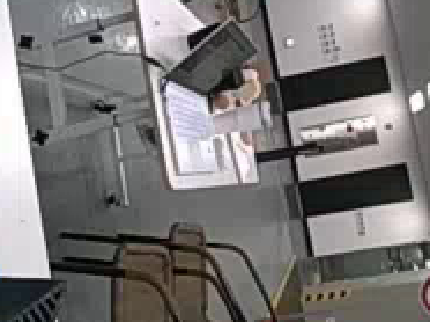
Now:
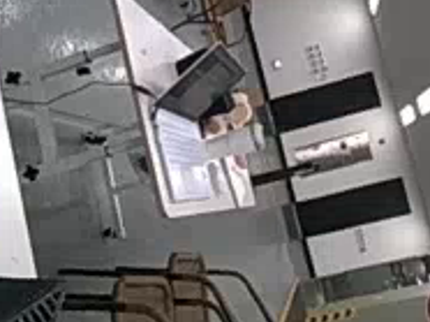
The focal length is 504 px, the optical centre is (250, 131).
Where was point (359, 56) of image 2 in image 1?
[372, 39]
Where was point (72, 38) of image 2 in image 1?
[86, 4]
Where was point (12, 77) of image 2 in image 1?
[25, 41]
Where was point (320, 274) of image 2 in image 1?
[318, 253]
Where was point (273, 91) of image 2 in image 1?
[283, 69]
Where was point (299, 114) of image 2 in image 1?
[308, 94]
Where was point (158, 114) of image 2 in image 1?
[167, 87]
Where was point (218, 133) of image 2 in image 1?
[226, 108]
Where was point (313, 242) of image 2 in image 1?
[313, 222]
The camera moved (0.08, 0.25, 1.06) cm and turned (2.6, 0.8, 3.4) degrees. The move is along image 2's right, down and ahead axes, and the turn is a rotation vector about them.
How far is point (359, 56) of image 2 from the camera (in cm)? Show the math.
In image 1: (372, 39)
Lens distortion: small
Corrected for the turn = (372, 39) rotated by (-2.6, -0.8, -3.4) degrees = (359, 56)
Disparity in x = 359 - 359 = 0 px, too small to triangulate
Depth ≈ 866.5 cm
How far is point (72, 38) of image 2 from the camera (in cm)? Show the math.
In image 1: (86, 4)
Lens distortion: small
Corrected for the turn = (86, 4) rotated by (-2.6, -0.8, -3.4) degrees = (73, 38)
Disparity in x = 73 - 72 = 1 px, too small to triangulate
Depth ≈ 259.0 cm
